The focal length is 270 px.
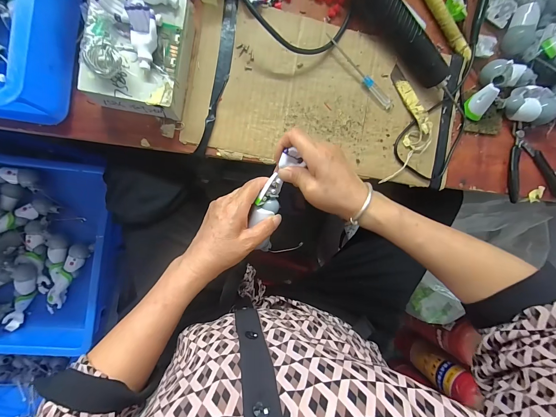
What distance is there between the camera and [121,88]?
28.0cm

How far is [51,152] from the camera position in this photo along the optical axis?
56.4 cm

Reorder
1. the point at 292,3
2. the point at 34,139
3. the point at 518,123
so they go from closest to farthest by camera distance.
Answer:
the point at 292,3
the point at 518,123
the point at 34,139

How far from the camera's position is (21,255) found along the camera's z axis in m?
0.561

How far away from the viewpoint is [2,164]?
53.0 centimetres

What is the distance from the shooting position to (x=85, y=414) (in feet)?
0.783

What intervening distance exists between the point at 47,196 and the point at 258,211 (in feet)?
1.712

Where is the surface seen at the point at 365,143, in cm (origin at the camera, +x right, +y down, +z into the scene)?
(12.1, -9.0, 37.1)

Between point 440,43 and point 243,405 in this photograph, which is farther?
point 440,43

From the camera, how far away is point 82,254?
0.574 metres

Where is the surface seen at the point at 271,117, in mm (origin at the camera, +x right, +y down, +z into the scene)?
(-8, -119, 351)

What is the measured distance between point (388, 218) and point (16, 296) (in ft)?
2.375

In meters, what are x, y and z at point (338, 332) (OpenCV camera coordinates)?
(0.070, 0.143, 0.308)

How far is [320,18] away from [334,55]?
0.054 m

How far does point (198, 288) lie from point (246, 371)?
0.399 feet

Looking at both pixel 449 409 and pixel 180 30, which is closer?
pixel 449 409

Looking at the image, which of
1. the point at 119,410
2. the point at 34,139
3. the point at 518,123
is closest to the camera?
the point at 119,410

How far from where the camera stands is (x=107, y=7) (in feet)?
0.859

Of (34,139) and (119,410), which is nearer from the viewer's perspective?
(119,410)

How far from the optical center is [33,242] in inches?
21.83

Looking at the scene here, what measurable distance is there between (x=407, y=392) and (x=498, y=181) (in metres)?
0.374

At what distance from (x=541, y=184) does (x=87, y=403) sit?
0.644m

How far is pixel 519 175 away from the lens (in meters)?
0.400
